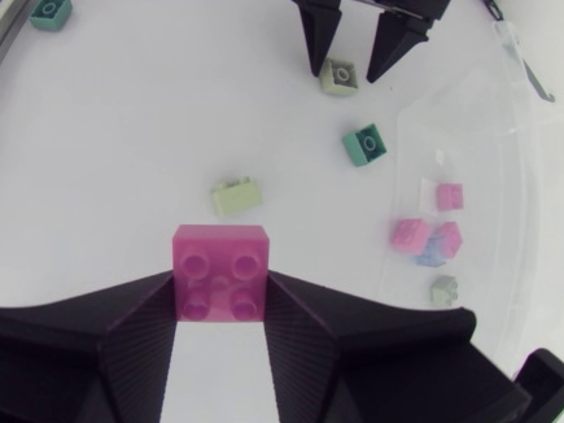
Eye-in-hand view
Q: Work out which of the surface at 31,171 and the surface at 122,29 is closer to the camera.
A: Looking at the surface at 31,171 and the surface at 122,29, what sits nearer the lens is the surface at 31,171.
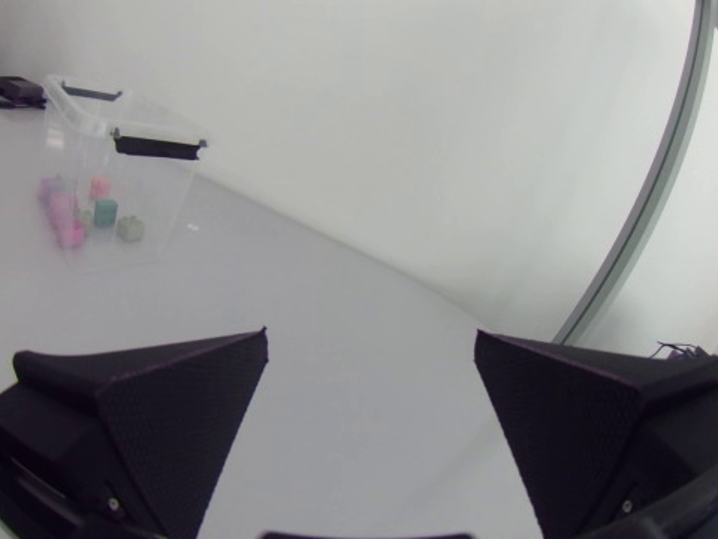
Q: Work out which of the surface at 377,431 and the surface at 445,397 is closer to the camera.
A: Looking at the surface at 377,431 and the surface at 445,397, what sits nearer the lens is the surface at 377,431.
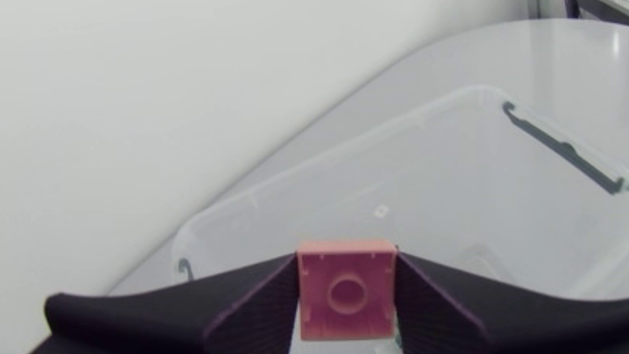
Q: Work out which of the surface at 608,8 and the surface at 403,98 is closer to the camera.
A: Looking at the surface at 608,8 and the surface at 403,98, what sits nearer the lens is the surface at 403,98.
